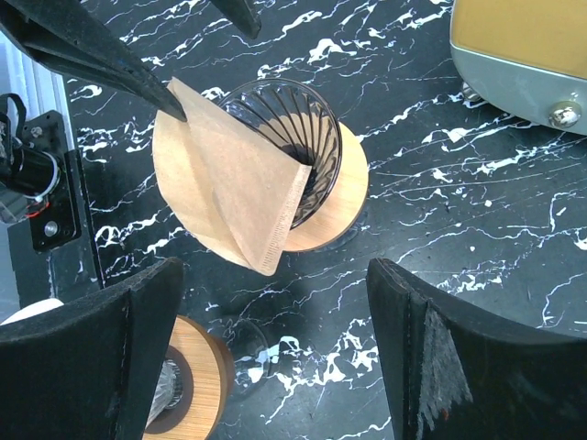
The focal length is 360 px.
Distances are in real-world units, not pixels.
Can you estimate how far the spot at column 503, row 398 is from the spot at column 555, row 63?
Approximately 30.3 cm.
Can you estimate how far the spot at column 453, row 217 is from the spot at column 526, row 132?
Approximately 11.5 cm.
Can you estimate how far the spot at column 556, row 160 is from the spot at column 152, row 101?
Approximately 37.1 cm.
Quick one: depth of the spot at column 556, row 160?
Looks like 35.3 cm.
the spot at column 152, row 101 further from lens than the spot at column 453, row 217
Reply YES or NO.
NO.
Looking at this photo, is the spot at column 555, row 63 or the spot at column 526, row 132 farther from where the picture was taken?
That's the spot at column 526, row 132.
I want the one farther from the camera, the spot at column 571, row 305 or the spot at column 503, row 398.
I'd go with the spot at column 571, row 305.
